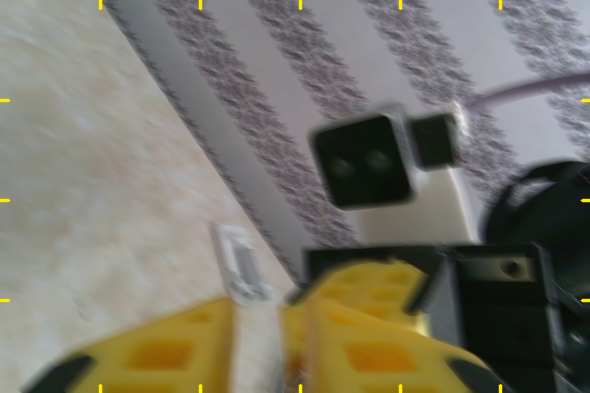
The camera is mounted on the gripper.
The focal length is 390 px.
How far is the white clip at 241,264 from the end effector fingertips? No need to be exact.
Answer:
431 millimetres.
